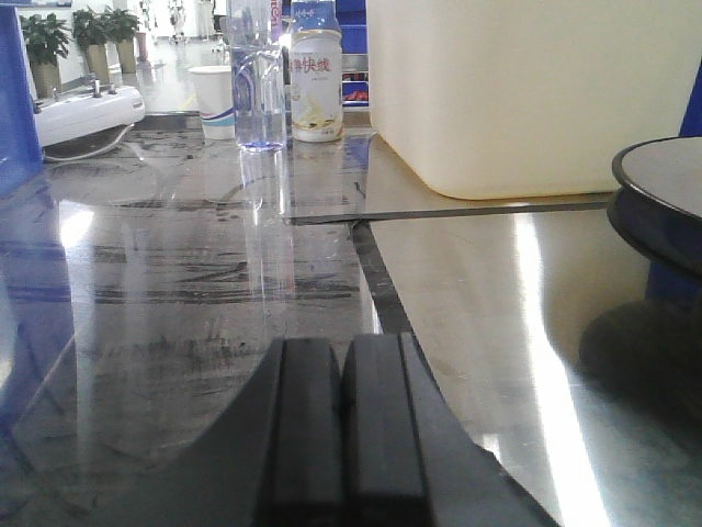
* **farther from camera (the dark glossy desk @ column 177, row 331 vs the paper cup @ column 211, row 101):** the paper cup
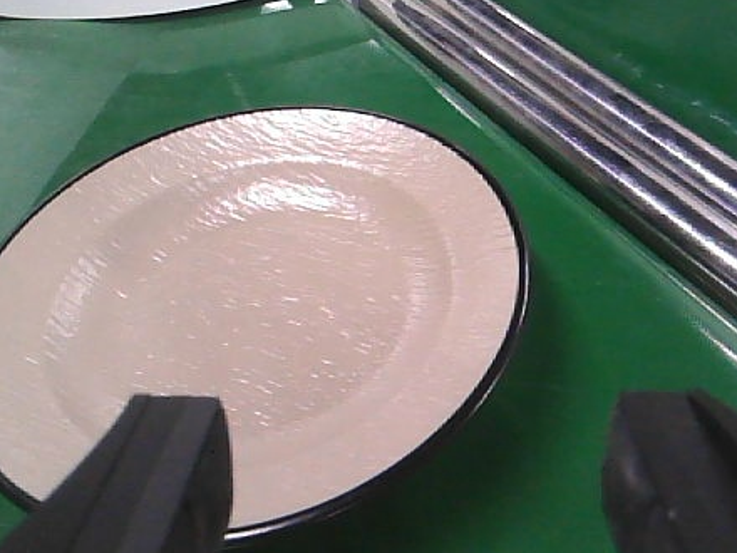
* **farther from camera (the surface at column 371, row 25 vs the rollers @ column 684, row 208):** the surface at column 371, row 25
